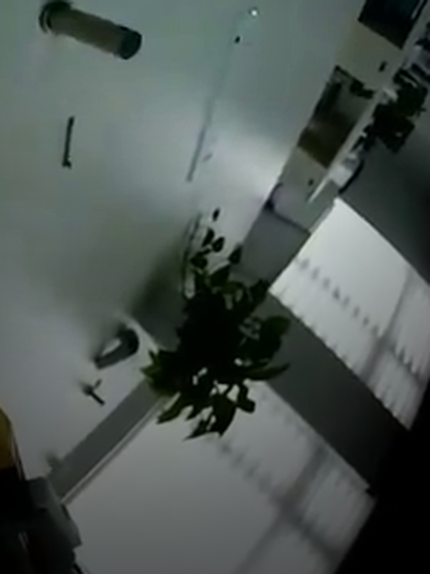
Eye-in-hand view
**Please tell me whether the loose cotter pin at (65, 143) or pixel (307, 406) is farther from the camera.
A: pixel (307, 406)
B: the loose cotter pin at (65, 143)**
A: pixel (307, 406)

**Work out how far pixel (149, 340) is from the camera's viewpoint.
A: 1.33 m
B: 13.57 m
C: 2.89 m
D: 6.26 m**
A: 1.33 m

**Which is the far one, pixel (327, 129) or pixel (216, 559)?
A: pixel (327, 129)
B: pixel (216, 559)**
A: pixel (327, 129)

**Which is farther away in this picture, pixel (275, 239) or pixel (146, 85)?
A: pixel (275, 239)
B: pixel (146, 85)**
A: pixel (275, 239)

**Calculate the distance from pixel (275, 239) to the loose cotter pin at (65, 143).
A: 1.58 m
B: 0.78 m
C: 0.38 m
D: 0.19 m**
A: 1.58 m

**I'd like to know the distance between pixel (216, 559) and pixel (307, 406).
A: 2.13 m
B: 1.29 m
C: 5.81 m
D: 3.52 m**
B: 1.29 m

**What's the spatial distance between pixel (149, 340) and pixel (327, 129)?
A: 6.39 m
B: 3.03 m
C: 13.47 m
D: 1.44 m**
B: 3.03 m

